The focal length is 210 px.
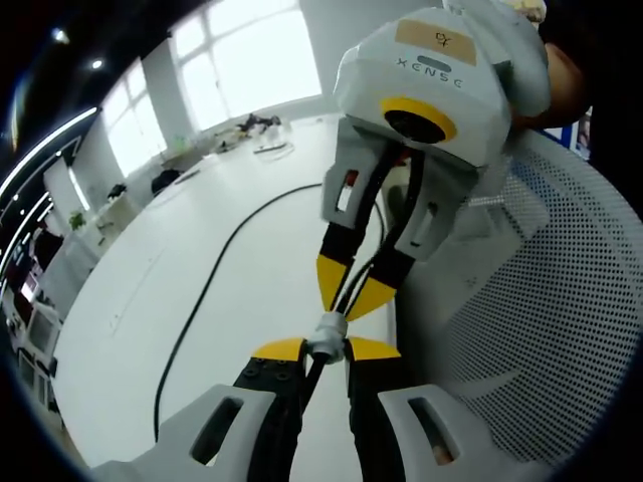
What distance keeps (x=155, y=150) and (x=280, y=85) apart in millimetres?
2112

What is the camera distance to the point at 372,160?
0.356 feet

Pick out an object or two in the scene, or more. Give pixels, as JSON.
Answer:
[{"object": "small white cable gland", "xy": [326, 329]}]

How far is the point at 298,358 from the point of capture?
0.083 m

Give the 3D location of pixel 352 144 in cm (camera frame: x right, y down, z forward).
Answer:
(1.5, -5.5, 10.8)

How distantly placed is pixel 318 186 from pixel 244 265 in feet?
0.933

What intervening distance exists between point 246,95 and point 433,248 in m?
2.506

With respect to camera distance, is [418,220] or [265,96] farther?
[265,96]

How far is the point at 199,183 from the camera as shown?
0.836m

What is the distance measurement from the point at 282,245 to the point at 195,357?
24.7 cm

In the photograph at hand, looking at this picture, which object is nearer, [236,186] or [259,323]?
[259,323]

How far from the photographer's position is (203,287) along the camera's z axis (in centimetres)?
33.6

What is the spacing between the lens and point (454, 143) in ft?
0.202

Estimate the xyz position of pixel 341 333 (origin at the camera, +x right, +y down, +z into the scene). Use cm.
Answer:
(0.9, 5.0, 10.9)

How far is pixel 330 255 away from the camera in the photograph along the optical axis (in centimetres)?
13.1

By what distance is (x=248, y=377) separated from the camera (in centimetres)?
6.8

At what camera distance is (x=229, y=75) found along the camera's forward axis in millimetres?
1619

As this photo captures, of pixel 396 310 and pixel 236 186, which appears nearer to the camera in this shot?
pixel 396 310
